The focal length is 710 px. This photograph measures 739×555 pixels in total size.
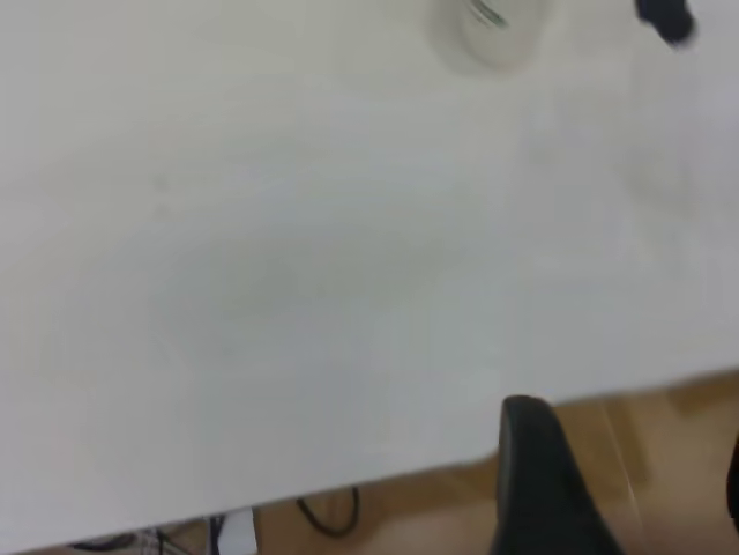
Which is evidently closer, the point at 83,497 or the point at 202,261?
the point at 83,497

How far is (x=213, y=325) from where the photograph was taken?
486mm

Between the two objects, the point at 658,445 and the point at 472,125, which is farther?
the point at 658,445

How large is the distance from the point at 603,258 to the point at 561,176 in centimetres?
7.0

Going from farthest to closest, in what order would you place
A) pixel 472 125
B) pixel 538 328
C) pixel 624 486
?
1. pixel 624 486
2. pixel 472 125
3. pixel 538 328

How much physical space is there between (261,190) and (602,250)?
0.251m

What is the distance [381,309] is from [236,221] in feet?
0.408

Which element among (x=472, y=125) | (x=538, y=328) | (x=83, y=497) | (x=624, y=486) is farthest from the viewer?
(x=624, y=486)

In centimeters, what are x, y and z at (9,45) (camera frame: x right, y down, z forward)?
(-28.7, -18.8, 55.8)

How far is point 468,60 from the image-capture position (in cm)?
56.2

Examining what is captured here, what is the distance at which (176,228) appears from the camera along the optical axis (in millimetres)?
509

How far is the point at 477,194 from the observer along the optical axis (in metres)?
0.523

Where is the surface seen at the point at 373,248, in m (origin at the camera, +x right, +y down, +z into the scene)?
(-0.003, -0.027, 0.507)

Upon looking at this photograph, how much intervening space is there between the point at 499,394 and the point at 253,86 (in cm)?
29.9

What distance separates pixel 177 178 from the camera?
0.523 m

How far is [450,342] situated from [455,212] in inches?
3.90

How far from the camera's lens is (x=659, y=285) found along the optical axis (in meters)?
0.501

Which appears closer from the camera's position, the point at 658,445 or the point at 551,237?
the point at 551,237

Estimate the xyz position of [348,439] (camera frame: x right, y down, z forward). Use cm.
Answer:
(-1.9, 10.0, 46.1)

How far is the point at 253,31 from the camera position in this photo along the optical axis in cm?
56.7

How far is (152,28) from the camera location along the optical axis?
1.856 feet

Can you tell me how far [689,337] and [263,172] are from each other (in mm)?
323

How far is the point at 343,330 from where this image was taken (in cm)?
48.6
